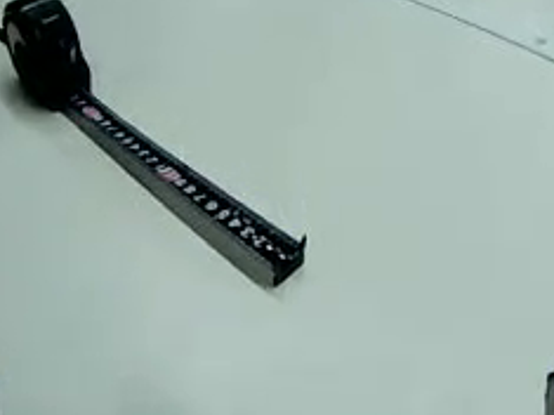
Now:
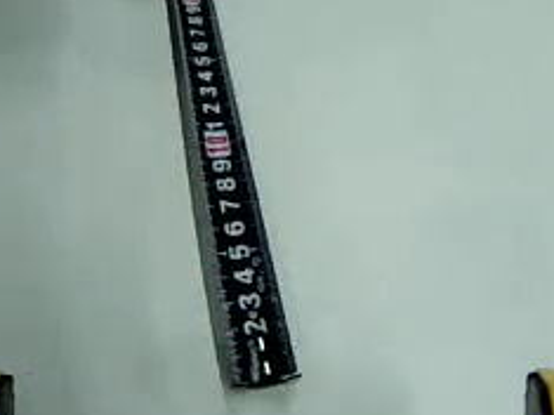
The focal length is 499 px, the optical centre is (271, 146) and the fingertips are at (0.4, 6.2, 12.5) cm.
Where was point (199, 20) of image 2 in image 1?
[107, 122]
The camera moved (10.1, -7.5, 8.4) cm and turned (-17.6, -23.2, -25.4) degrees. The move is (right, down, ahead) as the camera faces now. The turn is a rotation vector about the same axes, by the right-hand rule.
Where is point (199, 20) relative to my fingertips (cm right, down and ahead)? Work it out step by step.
In image 1: (107, 122)
Lens distortion: small
Corrected for the turn = (107, 122) rotated by (17.6, 23.2, 25.4) degrees = (368, -59)
Disparity in x = 368 - 199 = 169 px
Pixels from centre = 368 - 271 = 97 px
Depth = (focal length × move right - pixels from centre × move ahead) / disparity = (499 × 10.1 - 97 × 8.4) / 169 = (5039.9 - 814.8) / 169 = 4225.1 / 169 = 25.0 cm
Right of the camera ≈ -3.8 cm
Down from the camera ≈ -6.5 cm
Offset = (right, down, depth) - fingertips = (-3.8, -6.5, 25.0) - (0.4, 6.2, 12.5) = (-4.2, -12.7, 12.5) cm
If I closed now, would that point be between the fingertips? no
